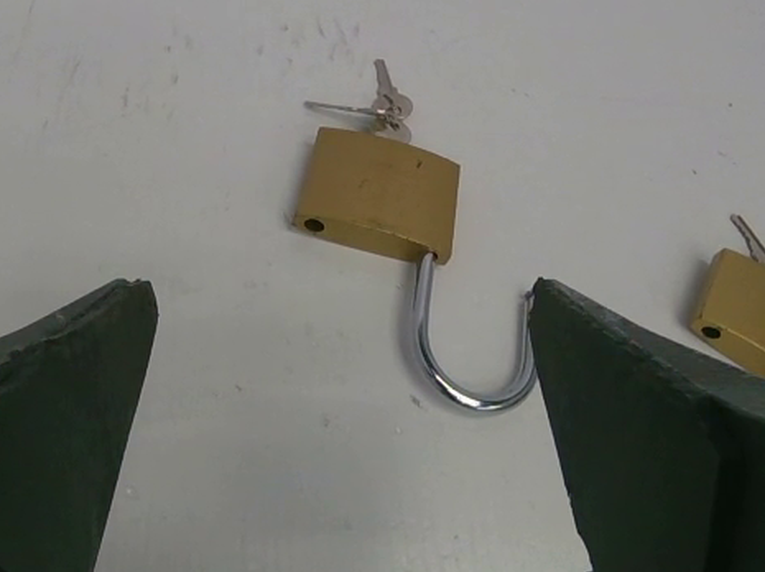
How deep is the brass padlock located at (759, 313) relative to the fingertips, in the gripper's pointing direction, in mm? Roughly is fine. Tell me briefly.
Something like 64 mm.
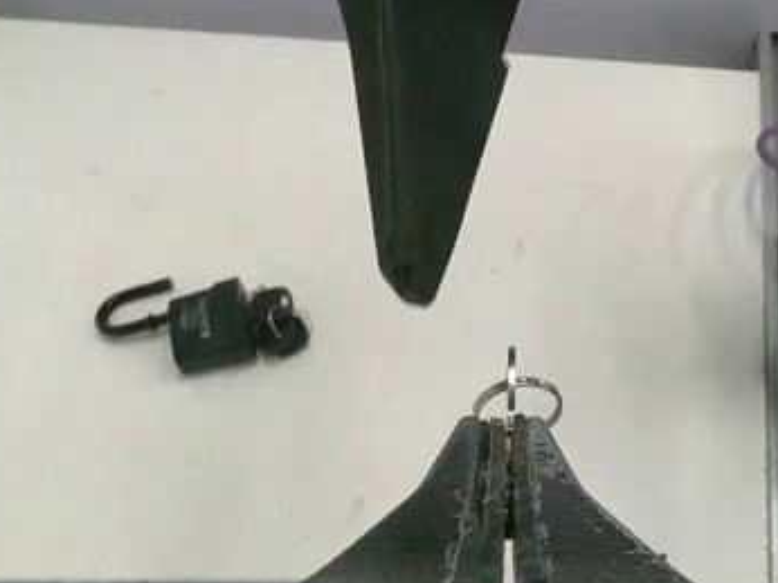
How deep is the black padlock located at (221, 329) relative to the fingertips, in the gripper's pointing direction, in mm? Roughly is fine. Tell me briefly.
Something like 269 mm.
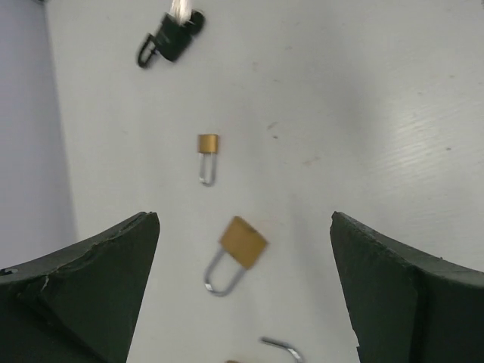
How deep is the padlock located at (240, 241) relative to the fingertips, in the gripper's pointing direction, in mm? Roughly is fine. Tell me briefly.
Something like 107 mm.
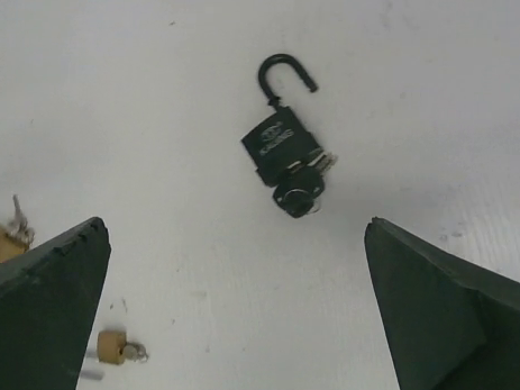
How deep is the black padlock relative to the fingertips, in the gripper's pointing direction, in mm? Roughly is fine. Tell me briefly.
Something like 156 mm.
